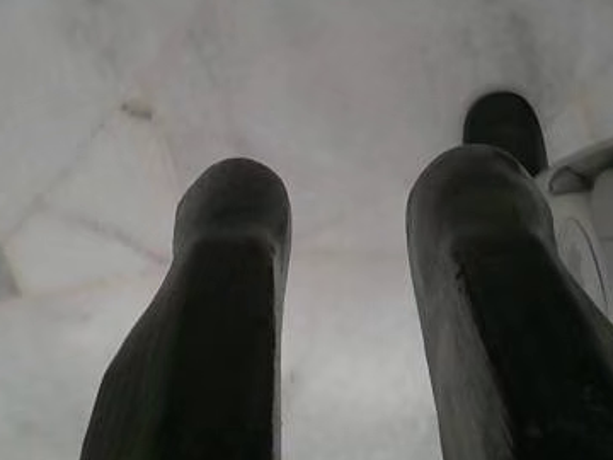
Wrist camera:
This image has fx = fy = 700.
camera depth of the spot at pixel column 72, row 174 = 25.7 inches
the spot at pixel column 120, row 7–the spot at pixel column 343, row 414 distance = 16.9 inches
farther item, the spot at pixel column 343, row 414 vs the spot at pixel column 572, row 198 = The spot at pixel column 343, row 414
